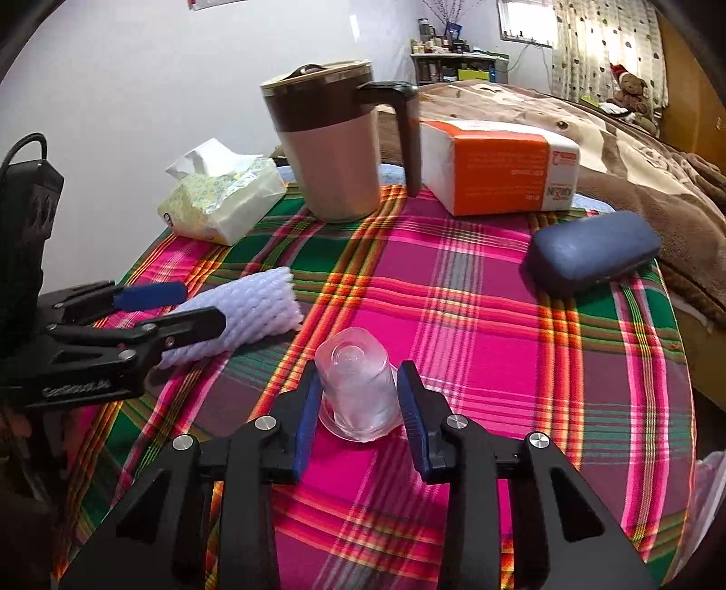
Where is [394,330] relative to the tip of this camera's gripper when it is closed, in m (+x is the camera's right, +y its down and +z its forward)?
(0.021, -0.021, 0.027)

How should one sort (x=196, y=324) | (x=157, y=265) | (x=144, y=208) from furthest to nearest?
(x=144, y=208)
(x=157, y=265)
(x=196, y=324)

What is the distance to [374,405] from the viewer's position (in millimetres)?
112

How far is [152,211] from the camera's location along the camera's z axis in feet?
2.814

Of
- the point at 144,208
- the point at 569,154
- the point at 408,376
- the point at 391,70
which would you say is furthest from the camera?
the point at 391,70

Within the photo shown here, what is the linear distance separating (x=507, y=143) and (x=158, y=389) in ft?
0.995

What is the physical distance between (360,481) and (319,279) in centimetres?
13.2

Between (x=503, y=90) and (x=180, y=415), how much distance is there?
1.634 metres

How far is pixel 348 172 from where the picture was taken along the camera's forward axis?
20.0cm

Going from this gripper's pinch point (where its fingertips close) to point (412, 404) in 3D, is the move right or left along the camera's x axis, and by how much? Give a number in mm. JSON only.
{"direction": "right", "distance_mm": 19}

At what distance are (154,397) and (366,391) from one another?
0.153 m

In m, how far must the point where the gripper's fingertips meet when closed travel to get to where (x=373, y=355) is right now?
0.028

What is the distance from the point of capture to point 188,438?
0.066 metres

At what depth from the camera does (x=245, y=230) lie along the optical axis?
0.253m

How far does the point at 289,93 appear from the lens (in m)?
0.147

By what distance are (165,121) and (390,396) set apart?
121.9 cm

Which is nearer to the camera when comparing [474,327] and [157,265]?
[474,327]

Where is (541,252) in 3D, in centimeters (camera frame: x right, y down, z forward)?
(11.7, -3.1, 14.7)

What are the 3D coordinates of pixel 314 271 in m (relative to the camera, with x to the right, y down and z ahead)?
(-0.030, -0.022, 0.201)

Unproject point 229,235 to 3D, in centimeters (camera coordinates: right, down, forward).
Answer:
(-11.7, -6.2, 23.7)

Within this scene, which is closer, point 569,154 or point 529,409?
point 529,409

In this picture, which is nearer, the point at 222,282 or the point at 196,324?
the point at 196,324

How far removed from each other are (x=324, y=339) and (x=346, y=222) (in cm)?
12.0

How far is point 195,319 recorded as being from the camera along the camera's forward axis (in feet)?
0.423

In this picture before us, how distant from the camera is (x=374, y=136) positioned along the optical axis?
0.188 m

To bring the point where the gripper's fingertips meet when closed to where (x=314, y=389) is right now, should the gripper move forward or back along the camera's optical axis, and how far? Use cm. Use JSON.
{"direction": "back", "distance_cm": 2.7}

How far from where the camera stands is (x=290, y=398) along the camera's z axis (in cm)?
9.2
